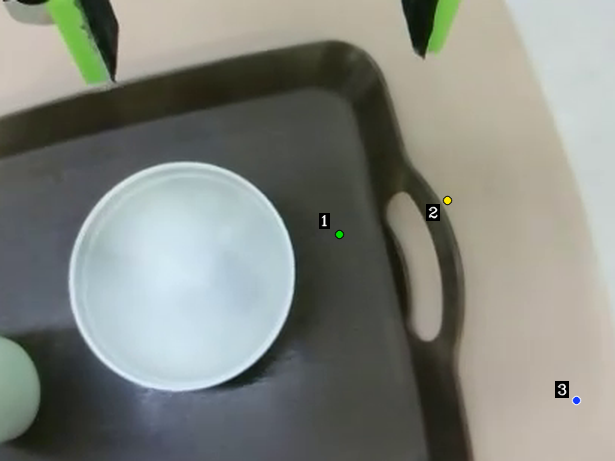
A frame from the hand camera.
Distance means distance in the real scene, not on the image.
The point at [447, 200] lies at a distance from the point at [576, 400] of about fourteen centimetres.
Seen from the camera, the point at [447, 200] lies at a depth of thirty-one centimetres.
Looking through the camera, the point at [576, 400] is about twenty-seven centimetres away.
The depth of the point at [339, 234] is thirty-one centimetres.
